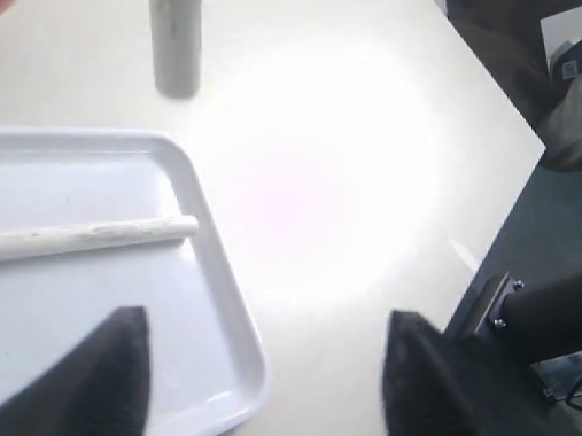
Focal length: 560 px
Find the distance between pixel (320, 349) and the camera.
0.098 m
Find the distance between pixel (224, 39) and the camera.
0.486 m
Find the distance between pixel (489, 141) and the camera.
0.723 m
Find the distance between pixel (235, 298) and the camera.
0.361 m
Find the distance between pixel (370, 146) and the camera.
0.549 m
